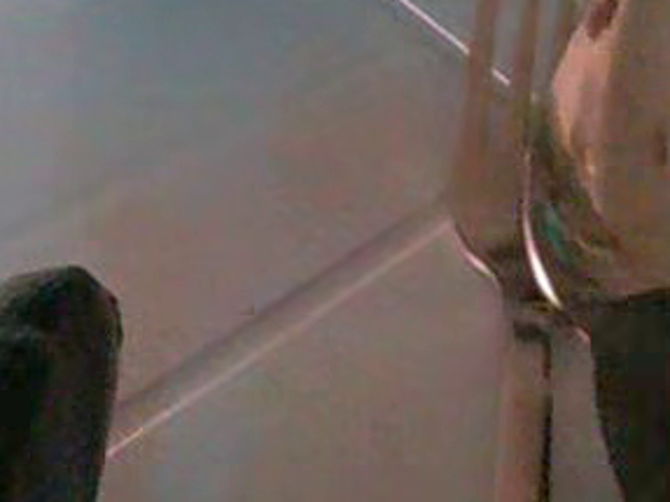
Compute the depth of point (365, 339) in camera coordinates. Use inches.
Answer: 5.1 in
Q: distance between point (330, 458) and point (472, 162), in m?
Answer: 0.057 m
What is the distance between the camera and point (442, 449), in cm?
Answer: 11.7 cm
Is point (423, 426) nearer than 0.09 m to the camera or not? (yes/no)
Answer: no
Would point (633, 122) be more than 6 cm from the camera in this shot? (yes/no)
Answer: yes
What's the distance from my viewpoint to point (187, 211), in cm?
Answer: 14.9 cm
